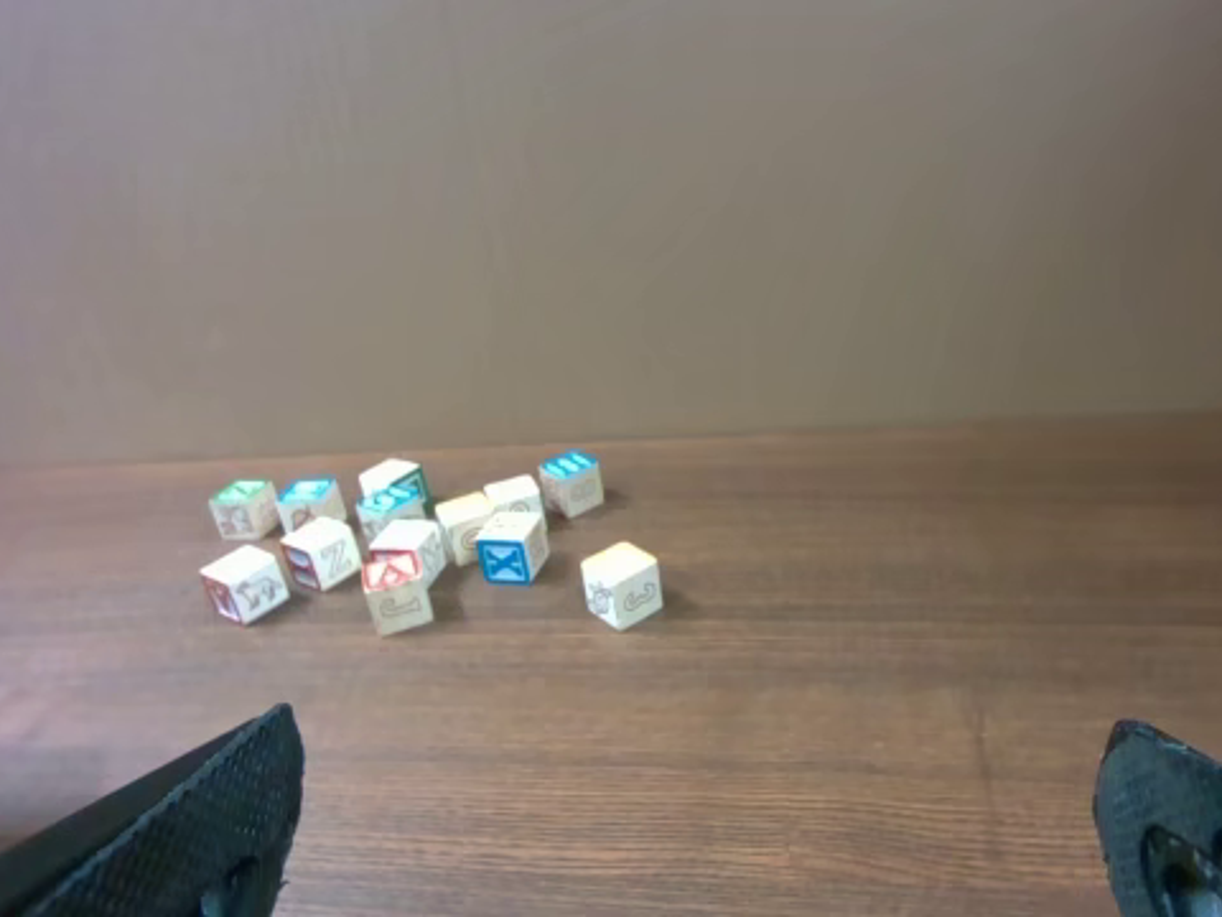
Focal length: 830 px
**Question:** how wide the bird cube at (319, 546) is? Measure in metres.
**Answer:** About 0.039 m

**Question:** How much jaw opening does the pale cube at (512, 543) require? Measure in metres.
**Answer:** About 0.039 m

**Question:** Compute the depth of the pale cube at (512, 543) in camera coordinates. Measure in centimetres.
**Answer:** About 45.8 cm

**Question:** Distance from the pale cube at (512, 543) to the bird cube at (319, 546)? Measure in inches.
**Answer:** About 4.6 in

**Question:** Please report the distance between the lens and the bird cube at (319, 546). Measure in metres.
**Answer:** About 0.473 m

